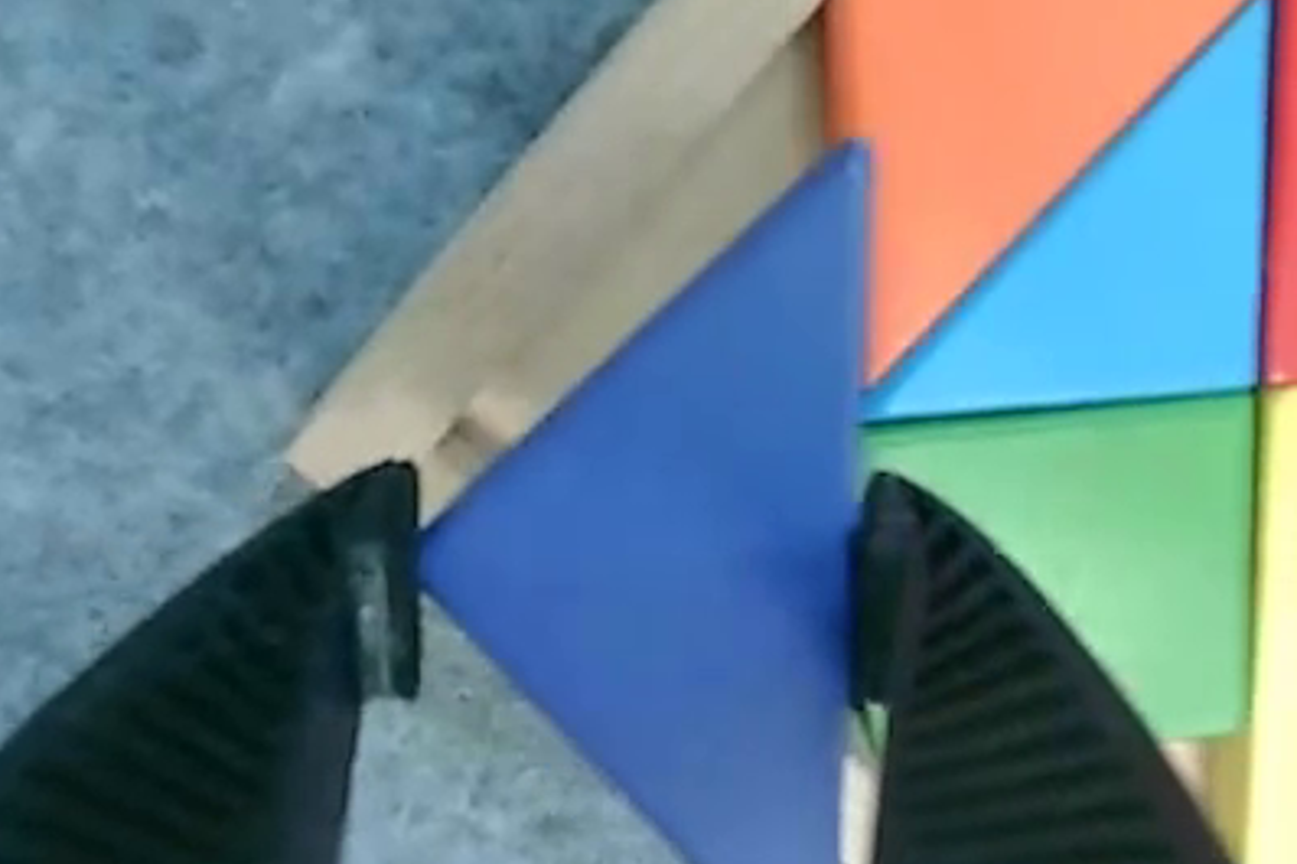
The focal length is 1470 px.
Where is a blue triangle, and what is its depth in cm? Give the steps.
Location: (643, 559)
Endpoints: (425, 547), (845, 561)
Size in pixels = √((845 − 425)² + (561 − 547)²) = 420 px
Real size ≈ 3.2 cm
Depth = focal length × real size / size in pixels = 1470 × 3.2 / 420 = 11.2 cm
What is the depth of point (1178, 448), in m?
0.129
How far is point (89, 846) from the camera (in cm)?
8.4
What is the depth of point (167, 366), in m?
0.139
